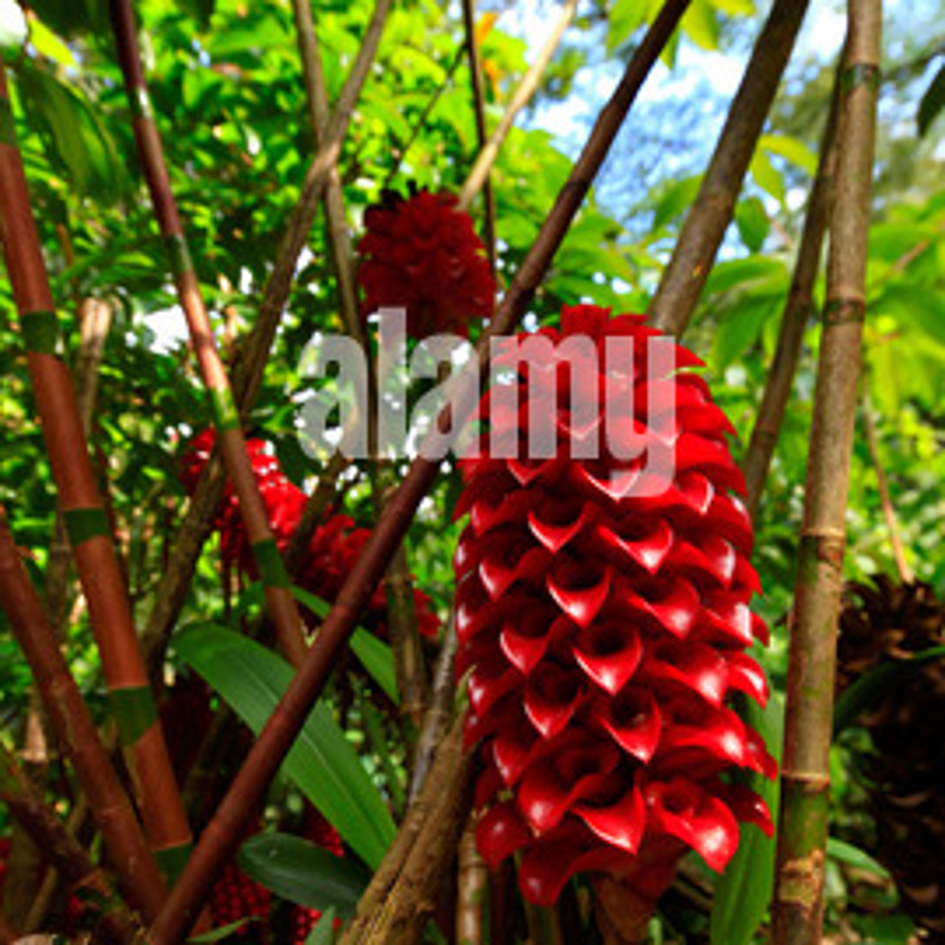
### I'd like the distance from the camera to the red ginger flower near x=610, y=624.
About 38.7 centimeters

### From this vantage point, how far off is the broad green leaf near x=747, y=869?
About 43.6 centimeters

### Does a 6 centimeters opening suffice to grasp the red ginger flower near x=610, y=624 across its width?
No

